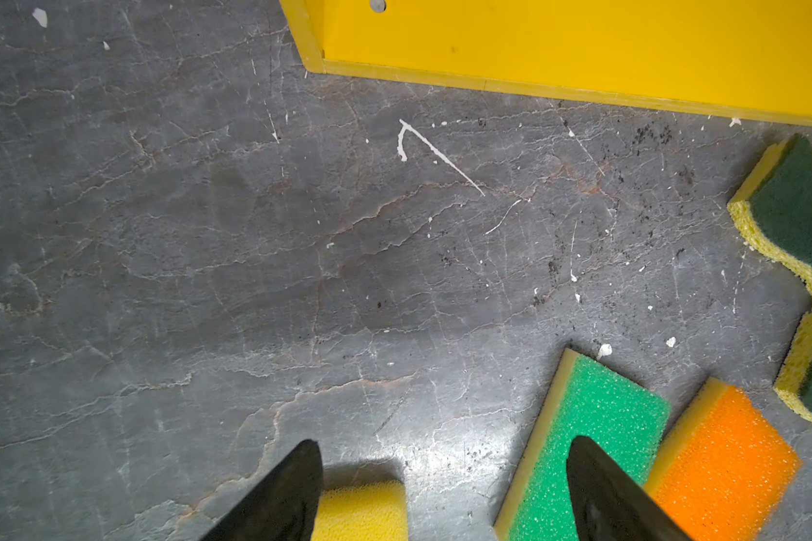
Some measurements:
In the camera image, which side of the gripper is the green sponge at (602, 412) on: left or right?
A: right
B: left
A
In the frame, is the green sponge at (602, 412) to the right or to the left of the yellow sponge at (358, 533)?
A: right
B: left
A
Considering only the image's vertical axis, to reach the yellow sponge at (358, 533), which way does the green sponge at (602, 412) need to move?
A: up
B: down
B
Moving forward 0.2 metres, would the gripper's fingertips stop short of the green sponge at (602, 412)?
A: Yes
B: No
B
